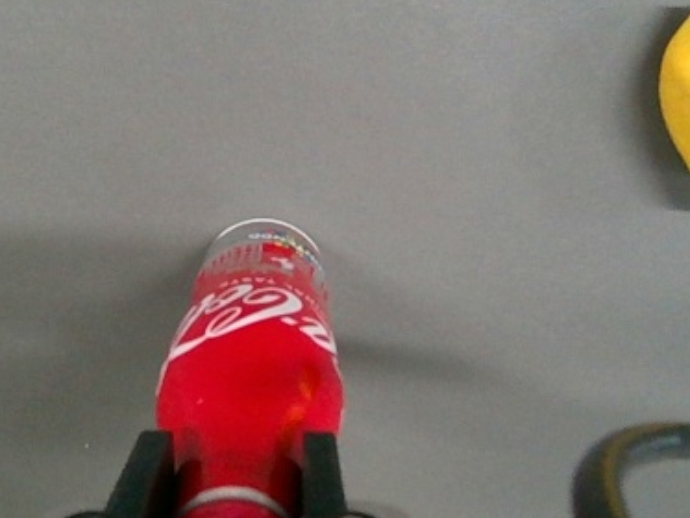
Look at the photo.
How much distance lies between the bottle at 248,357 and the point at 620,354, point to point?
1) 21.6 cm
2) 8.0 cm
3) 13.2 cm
1
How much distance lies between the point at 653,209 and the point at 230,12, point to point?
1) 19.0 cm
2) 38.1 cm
1
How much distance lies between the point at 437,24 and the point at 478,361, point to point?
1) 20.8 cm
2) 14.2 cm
2
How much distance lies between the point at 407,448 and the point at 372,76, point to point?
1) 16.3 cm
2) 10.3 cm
1
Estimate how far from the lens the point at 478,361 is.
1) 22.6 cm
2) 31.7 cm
2
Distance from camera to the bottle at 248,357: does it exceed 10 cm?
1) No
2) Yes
2
